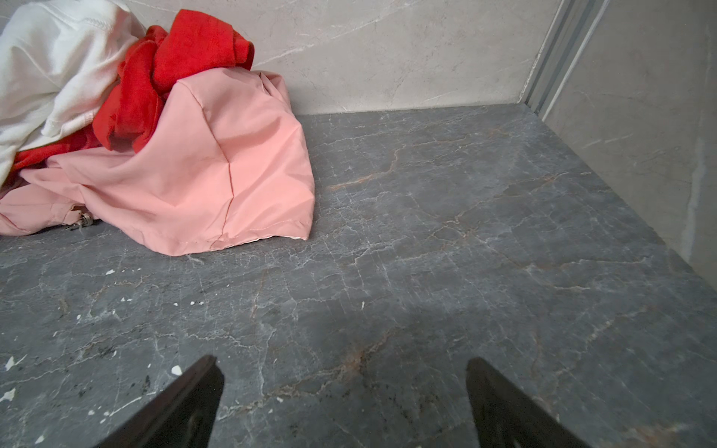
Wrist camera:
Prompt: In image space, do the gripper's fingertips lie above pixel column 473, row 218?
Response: no

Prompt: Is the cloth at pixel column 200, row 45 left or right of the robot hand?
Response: left

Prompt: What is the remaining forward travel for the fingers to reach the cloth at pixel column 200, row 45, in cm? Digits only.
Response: 21.0

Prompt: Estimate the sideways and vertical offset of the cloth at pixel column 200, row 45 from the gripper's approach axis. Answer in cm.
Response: left 12.5 / up 12.0

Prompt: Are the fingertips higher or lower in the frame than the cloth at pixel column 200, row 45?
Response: lower

